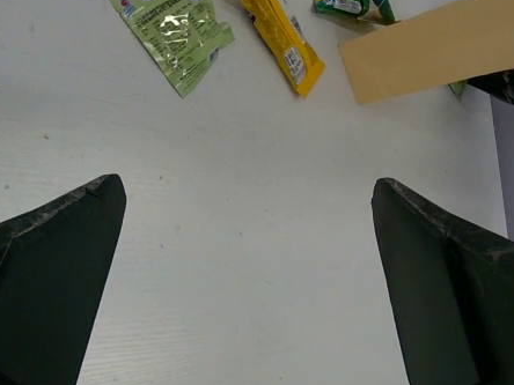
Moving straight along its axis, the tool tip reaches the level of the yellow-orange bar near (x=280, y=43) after 0.291 meters.
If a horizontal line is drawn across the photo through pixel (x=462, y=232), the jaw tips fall above it.
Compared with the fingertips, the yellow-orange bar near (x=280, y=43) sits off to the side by 0.022 meters to the right.
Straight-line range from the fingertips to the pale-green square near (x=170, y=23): 0.286 meters.
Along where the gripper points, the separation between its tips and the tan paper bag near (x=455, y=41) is 0.288 meters.
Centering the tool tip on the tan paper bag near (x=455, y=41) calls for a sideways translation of 0.201 meters to the right.
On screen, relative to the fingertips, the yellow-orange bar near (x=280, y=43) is higher.
